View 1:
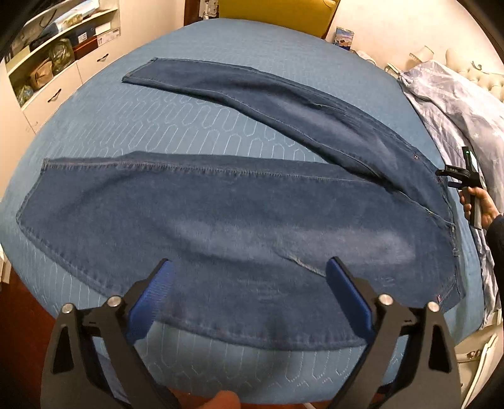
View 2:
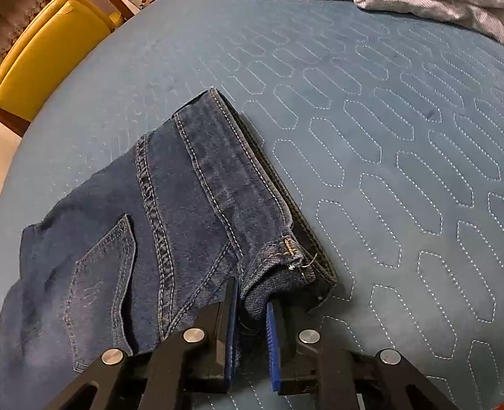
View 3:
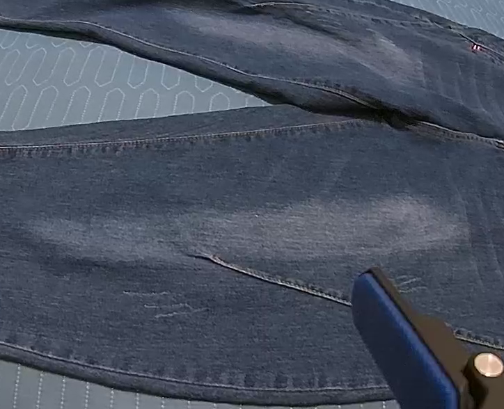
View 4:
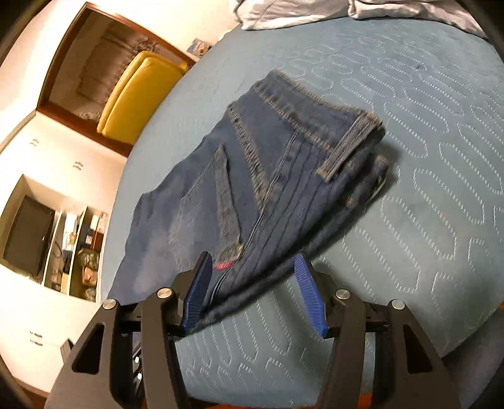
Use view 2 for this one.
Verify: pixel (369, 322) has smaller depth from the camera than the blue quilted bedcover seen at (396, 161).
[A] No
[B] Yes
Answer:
[B] Yes
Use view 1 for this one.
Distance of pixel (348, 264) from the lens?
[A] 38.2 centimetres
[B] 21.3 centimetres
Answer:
[B] 21.3 centimetres
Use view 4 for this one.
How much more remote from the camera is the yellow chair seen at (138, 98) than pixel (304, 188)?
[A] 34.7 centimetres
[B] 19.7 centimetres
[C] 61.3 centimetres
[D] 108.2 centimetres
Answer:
[D] 108.2 centimetres
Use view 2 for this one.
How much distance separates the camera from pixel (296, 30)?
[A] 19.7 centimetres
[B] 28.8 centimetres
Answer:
[B] 28.8 centimetres
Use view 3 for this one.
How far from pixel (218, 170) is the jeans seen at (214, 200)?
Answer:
3.0 centimetres
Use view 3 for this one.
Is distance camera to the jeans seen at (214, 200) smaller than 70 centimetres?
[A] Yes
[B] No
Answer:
[A] Yes
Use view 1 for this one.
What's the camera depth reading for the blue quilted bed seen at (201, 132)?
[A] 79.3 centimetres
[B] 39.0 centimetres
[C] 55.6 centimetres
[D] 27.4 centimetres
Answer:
[D] 27.4 centimetres
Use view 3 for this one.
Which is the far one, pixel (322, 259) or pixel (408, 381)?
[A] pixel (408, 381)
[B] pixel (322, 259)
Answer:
[B] pixel (322, 259)
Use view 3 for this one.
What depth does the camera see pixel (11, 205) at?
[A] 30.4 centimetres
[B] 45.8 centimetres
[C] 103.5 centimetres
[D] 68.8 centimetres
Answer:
[A] 30.4 centimetres
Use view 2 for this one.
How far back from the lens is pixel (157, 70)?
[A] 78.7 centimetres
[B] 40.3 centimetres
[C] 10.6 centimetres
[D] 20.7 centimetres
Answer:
[B] 40.3 centimetres
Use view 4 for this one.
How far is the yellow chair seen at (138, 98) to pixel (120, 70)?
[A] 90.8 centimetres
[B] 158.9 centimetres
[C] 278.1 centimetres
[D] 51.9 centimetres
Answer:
[B] 158.9 centimetres
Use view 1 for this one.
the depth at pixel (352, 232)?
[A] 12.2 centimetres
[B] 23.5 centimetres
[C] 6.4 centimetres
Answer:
[B] 23.5 centimetres
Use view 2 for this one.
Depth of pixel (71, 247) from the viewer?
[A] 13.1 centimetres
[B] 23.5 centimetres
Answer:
[B] 23.5 centimetres
